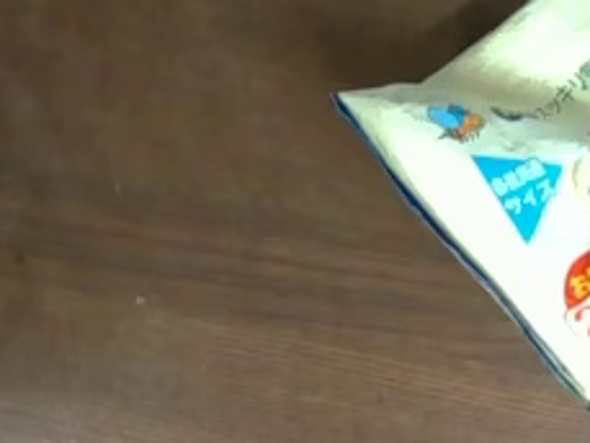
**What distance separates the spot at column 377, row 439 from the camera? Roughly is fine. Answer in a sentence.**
The distance from the camera to the spot at column 377, row 439 is 0.33 m.

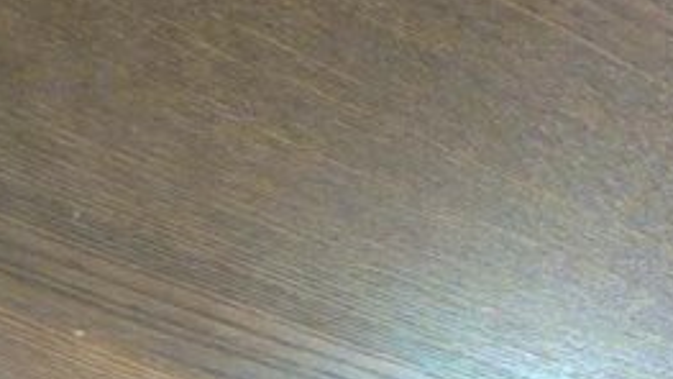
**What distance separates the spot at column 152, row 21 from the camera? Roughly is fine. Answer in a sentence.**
The distance from the camera to the spot at column 152, row 21 is 0.28 m.

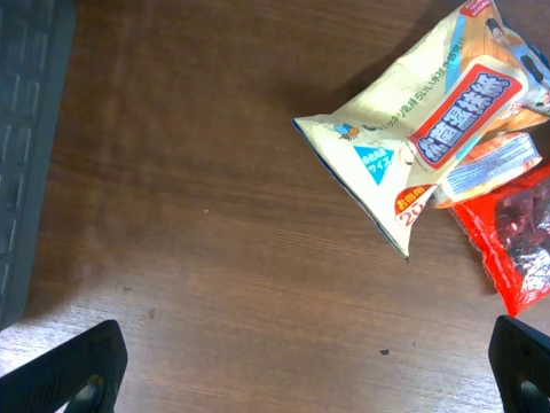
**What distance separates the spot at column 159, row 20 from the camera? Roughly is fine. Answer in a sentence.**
The distance from the camera to the spot at column 159, row 20 is 0.34 m.

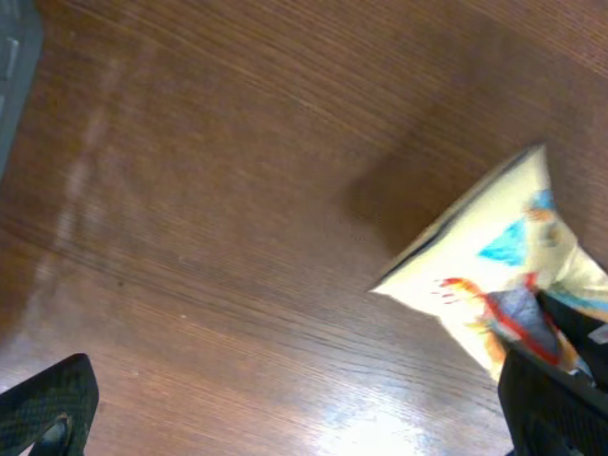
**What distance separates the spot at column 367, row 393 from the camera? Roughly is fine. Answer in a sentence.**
The distance from the camera to the spot at column 367, row 393 is 0.34 m.

